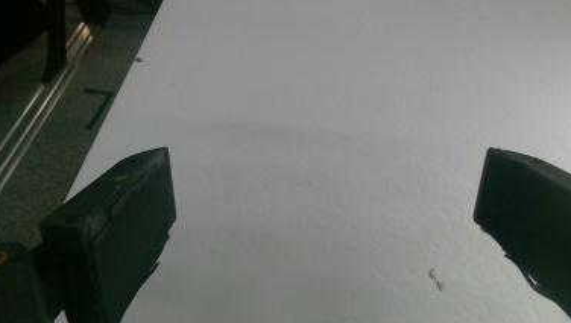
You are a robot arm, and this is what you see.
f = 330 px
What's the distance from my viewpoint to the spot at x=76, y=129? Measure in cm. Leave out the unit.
106.3
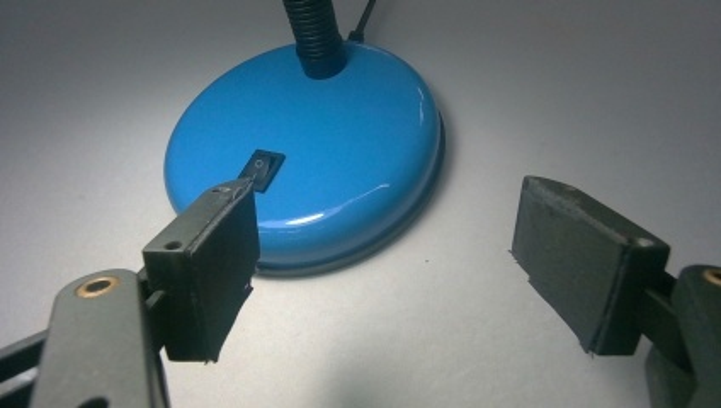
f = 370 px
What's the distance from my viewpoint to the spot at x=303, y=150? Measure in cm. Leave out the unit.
16.5
